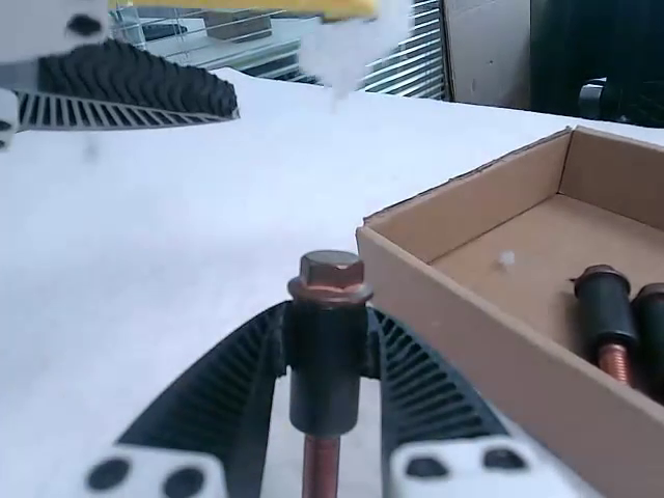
Operator: quick q: point (197, 369) farther from cam than point (55, 178)? Return JSON.
Robot: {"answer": false}
Operator: How far is point (55, 178) from point (205, 366)? Answer in inches. Return JSON.
Robot: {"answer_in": 17.5}
Operator: Estimate the distance from the camera to point (156, 479). Answer in inches. Return JSON.
Robot: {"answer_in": 2.7}
Operator: Between point (508, 477) and point (89, 444), which is nearer the lens? Return JSON.
Robot: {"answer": "point (508, 477)"}
